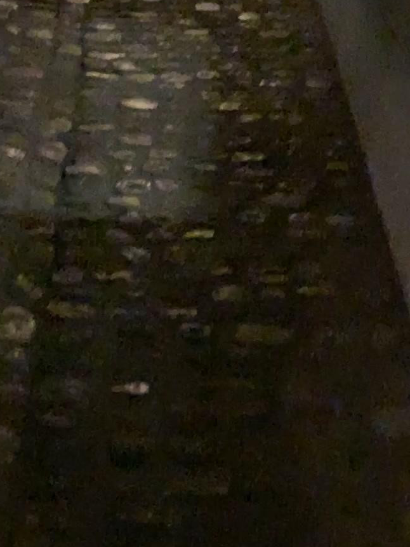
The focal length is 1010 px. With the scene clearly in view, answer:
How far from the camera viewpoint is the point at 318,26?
3.50m

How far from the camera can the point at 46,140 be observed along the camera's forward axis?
2.68 meters

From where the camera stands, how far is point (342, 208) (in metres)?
2.47

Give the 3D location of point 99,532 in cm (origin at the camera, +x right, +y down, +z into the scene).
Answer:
(-17, 41, 159)

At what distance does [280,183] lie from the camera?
256 cm

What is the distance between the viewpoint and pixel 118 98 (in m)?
2.94

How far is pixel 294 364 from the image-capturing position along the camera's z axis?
1965 millimetres

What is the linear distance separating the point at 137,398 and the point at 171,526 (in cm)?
32

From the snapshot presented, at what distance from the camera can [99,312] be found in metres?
2.08

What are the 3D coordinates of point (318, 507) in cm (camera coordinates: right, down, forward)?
(19, 39, 167)

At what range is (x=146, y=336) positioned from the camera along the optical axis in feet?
6.62

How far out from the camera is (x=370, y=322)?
2.09m

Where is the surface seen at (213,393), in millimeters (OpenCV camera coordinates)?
(16, 224, 1883)
